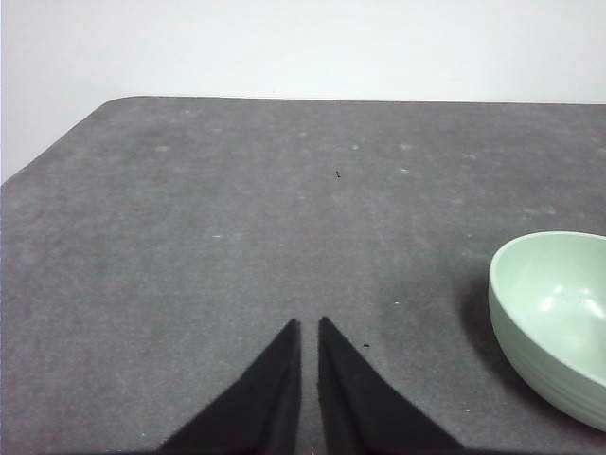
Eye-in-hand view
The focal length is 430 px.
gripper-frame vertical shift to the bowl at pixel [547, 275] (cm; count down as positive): +6
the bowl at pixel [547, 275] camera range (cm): 29
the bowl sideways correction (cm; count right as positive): +16
